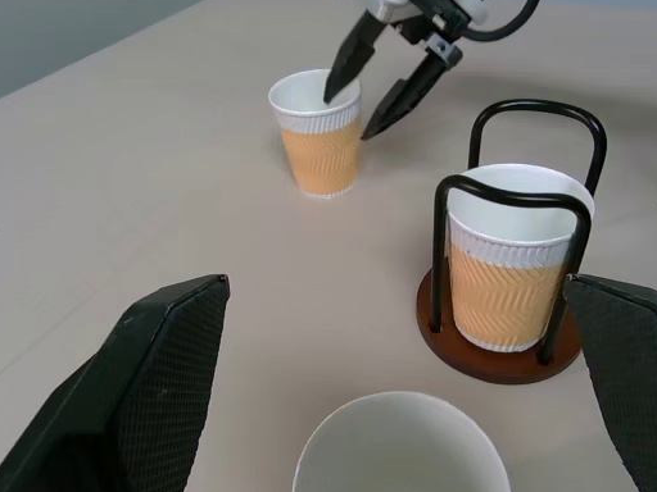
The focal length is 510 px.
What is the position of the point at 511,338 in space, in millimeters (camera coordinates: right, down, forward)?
(99, 51, 271)

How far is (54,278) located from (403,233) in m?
0.269

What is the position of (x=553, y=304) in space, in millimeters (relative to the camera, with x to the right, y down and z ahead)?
(116, 30, 255)

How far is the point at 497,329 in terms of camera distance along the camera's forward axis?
0.268 metres

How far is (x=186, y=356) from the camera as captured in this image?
3.15 inches

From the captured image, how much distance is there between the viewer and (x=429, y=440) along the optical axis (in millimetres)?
197

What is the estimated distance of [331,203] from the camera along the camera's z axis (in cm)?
41.4

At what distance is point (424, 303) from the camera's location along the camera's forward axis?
320 millimetres

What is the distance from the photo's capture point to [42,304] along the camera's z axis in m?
0.373

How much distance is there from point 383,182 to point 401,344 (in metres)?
0.162

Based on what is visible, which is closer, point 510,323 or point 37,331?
point 510,323

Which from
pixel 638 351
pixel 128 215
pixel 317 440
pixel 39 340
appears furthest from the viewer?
pixel 128 215

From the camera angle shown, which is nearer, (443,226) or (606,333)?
(606,333)

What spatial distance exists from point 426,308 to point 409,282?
0.033 metres

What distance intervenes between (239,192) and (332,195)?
82 mm

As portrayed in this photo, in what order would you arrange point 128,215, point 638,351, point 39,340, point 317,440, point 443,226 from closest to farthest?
point 638,351
point 317,440
point 443,226
point 39,340
point 128,215

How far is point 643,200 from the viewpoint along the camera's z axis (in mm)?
370

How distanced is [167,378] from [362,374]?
23.6 cm

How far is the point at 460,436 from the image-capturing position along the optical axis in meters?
0.184

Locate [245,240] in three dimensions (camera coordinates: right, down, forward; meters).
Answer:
(-0.064, -0.004, 0.394)

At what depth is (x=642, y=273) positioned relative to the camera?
324mm

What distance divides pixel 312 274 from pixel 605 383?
28.0 cm

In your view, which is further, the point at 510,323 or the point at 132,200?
the point at 132,200
